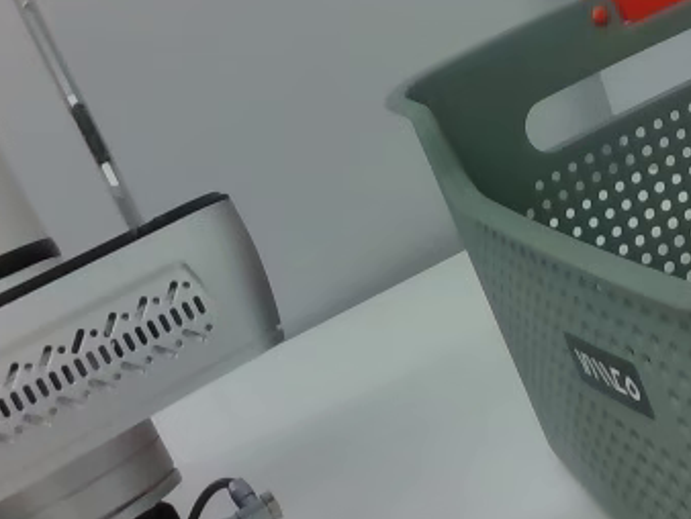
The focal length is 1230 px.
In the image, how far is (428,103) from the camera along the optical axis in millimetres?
558

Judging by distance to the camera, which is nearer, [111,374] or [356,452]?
[111,374]

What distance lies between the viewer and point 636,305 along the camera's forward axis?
15.12 inches

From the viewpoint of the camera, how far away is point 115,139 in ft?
2.659

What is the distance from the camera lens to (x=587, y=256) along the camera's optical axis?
15.64 inches

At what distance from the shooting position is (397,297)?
851 millimetres

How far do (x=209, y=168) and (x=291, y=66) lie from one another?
8.7cm

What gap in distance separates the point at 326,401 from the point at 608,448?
29.6 centimetres

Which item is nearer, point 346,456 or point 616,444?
point 616,444

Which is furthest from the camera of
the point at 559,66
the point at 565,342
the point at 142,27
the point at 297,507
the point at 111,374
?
the point at 142,27

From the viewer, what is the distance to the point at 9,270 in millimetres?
380

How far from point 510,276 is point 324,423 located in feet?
0.834

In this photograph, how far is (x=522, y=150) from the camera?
0.589 m

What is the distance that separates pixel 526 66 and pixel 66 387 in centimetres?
30.7

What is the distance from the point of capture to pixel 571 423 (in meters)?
0.517

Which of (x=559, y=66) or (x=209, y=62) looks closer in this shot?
(x=559, y=66)

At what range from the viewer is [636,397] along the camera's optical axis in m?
0.422

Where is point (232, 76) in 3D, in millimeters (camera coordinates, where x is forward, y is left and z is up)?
(816, 75, 120)

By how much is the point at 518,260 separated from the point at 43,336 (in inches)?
7.80

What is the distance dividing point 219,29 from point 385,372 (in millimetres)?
248

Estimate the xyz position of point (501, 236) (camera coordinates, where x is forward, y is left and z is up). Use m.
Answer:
(0.476, -0.060, 0.009)

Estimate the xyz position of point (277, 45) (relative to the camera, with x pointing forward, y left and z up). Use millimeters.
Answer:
(817, 45, 141)

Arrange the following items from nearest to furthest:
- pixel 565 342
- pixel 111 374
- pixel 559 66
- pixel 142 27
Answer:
pixel 111 374, pixel 565 342, pixel 559 66, pixel 142 27
